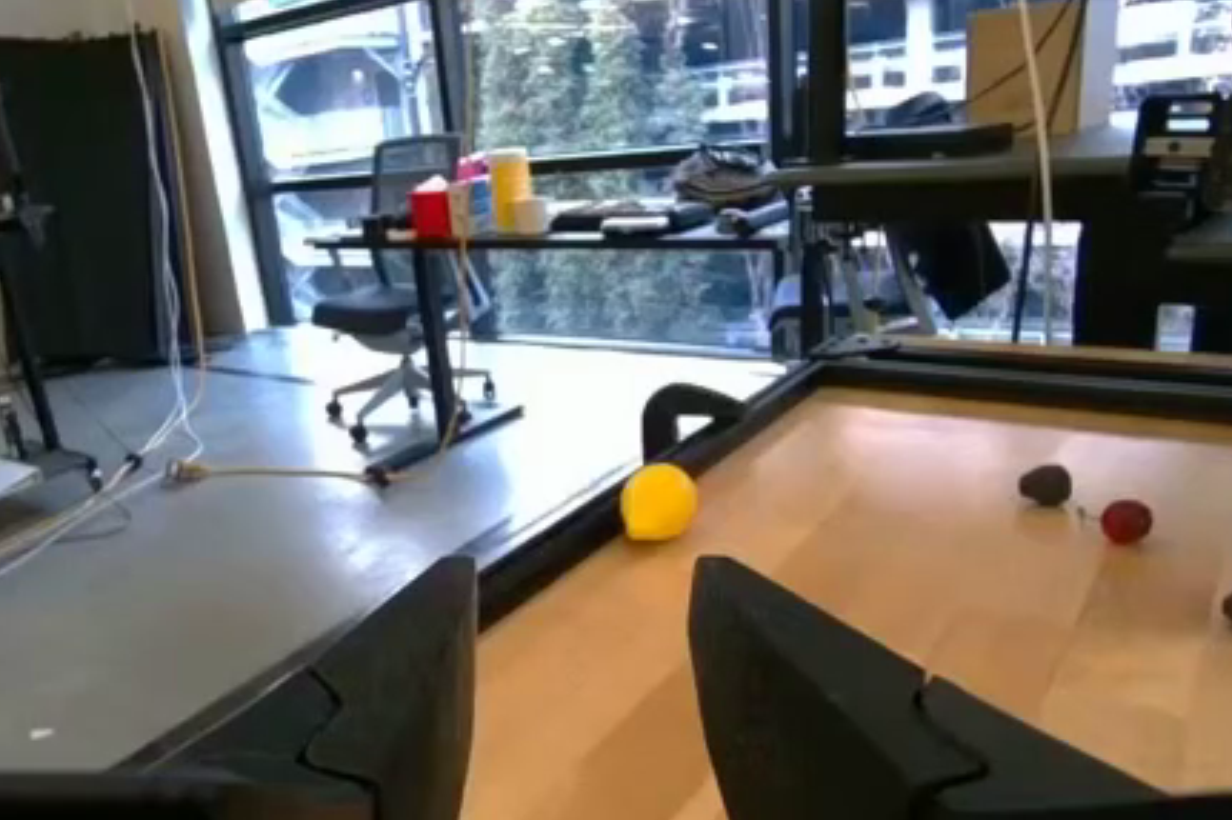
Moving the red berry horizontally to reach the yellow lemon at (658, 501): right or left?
left

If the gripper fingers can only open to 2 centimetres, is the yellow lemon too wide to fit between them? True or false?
True

